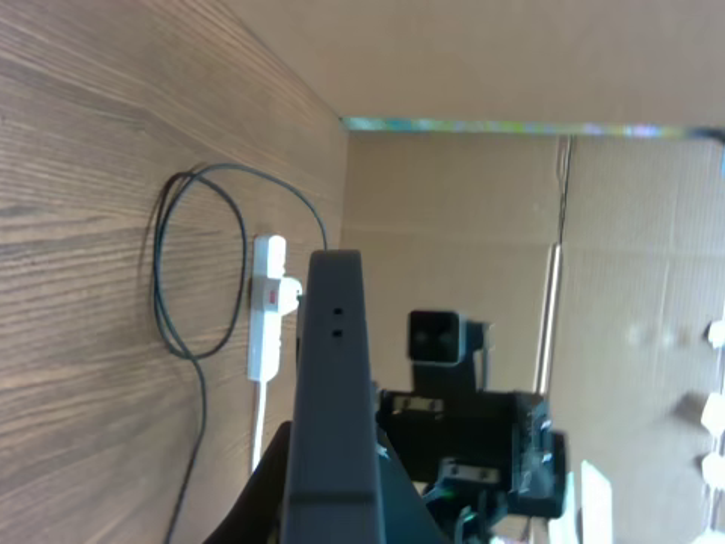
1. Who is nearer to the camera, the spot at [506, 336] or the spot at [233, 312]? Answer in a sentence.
The nearer one is the spot at [233, 312].
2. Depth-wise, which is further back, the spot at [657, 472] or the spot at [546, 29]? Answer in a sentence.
It would be the spot at [657, 472].
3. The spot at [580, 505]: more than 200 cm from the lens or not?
no
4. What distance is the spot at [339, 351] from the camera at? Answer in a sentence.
The depth is 9.2 cm.
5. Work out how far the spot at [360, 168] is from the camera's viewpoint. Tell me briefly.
105.6 cm.
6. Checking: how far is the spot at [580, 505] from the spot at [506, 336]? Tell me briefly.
Around 35.0 cm.
